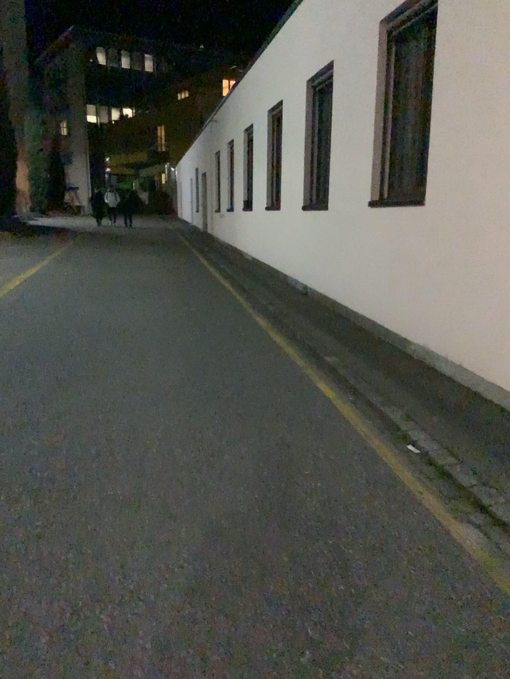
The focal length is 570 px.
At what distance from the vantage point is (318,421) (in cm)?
369

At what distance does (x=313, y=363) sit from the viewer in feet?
16.1

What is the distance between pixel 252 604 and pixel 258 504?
26.6 inches

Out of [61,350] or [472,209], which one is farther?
[61,350]

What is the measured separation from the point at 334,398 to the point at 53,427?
6.34ft

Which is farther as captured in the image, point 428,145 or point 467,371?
point 428,145

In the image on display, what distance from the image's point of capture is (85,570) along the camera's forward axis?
214 centimetres

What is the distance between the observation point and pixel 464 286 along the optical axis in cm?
413

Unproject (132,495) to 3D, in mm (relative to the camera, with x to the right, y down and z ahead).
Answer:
(-571, 774, 2676)

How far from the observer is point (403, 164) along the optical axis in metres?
4.99

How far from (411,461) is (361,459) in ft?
0.92

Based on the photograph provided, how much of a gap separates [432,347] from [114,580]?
3.33 metres

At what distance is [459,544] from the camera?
2.41m

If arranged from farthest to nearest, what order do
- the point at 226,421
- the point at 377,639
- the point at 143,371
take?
1. the point at 143,371
2. the point at 226,421
3. the point at 377,639

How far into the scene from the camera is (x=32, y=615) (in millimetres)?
1911

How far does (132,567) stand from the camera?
217cm

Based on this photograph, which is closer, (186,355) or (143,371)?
(143,371)

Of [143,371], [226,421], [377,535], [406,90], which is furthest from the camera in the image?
[406,90]

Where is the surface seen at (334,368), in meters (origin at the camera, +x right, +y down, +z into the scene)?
(0.68, 0.31, 4.76)

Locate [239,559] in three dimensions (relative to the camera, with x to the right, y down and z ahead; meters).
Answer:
(-0.06, 0.90, 2.24)

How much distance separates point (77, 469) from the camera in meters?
2.90

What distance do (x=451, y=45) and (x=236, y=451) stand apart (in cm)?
335

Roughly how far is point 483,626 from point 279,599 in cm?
71
